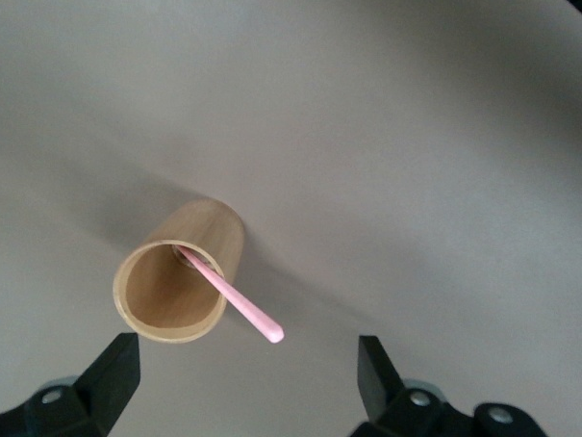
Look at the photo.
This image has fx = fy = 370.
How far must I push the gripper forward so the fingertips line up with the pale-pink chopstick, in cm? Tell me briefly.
The pale-pink chopstick is 2cm ahead.
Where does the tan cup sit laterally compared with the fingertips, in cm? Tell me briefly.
Should be 8cm left.
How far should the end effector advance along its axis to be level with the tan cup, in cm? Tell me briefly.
The tan cup: 15cm.
